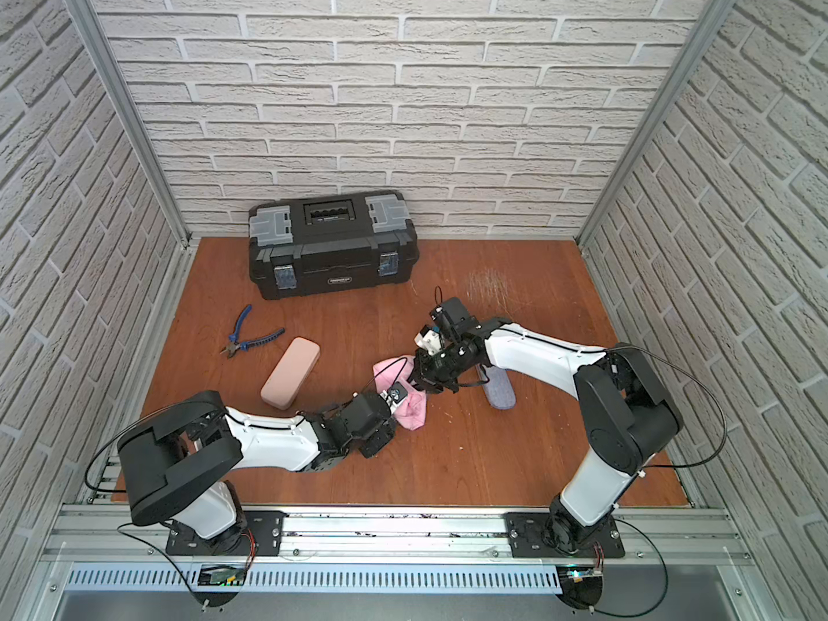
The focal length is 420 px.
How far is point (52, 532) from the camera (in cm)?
76.1
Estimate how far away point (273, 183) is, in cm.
113.4
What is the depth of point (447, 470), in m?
0.832
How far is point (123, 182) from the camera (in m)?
0.964
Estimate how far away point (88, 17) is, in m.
0.797
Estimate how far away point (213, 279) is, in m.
1.135
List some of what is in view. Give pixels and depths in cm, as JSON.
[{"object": "pink eyeglass case", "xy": [285, 385], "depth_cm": 91.8}, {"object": "blue handled pliers", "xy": [234, 344], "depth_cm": 98.5}, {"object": "black plastic toolbox", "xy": [304, 244], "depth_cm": 97.2}, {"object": "aluminium mounting rail", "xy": [681, 537], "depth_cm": 77.3}]
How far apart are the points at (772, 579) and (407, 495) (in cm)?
61.5
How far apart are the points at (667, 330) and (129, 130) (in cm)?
129.5
